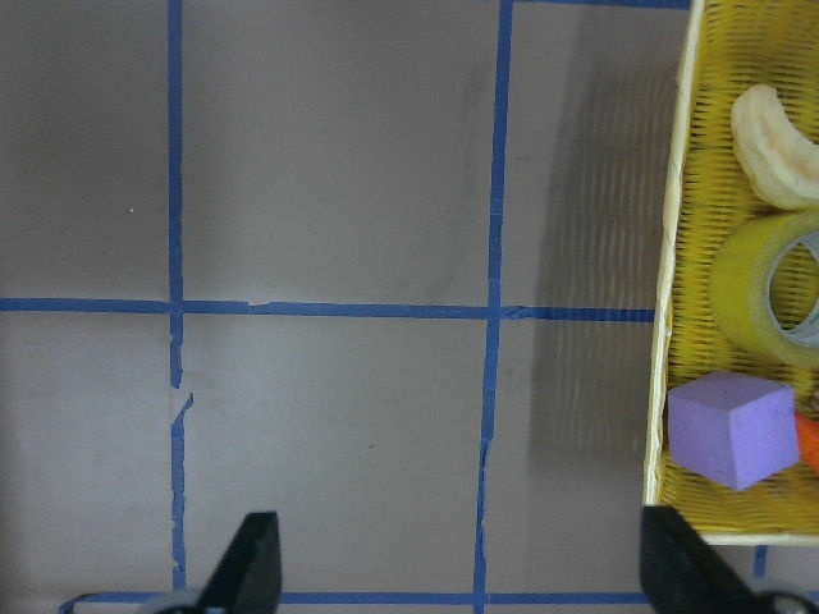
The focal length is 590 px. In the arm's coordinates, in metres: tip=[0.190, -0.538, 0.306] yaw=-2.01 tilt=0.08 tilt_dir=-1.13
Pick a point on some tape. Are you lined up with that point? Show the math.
Tape: pixel (746, 262)
Where the gripper would land: (412, 366)
Gap right in the image ≈ 0.235 m
Gap up in the image ≈ 0.074 m
Image right, in the arm's axes = (cos(yaw), sin(yaw)) = (cos(-2.01), sin(-2.01)) = (-0.425, -0.905)
Image up, in the arm's axes = (-sin(yaw), cos(yaw)) = (0.905, -0.425)
Move = gap right × image right + gap up × image up = 0.235 × (-0.425, -0.905) + 0.074 × (0.905, -0.425) = (-0.033, -0.244) m
Target = tip + move = (0.190, -0.538) + (-0.033, -0.244) = (0.157, -0.782) m
Length of the move = √((-0.033)² + (-0.244)²) = 0.246 m
Lined up (within 0.02 m)? 0.246 ≥ 0.02, so no
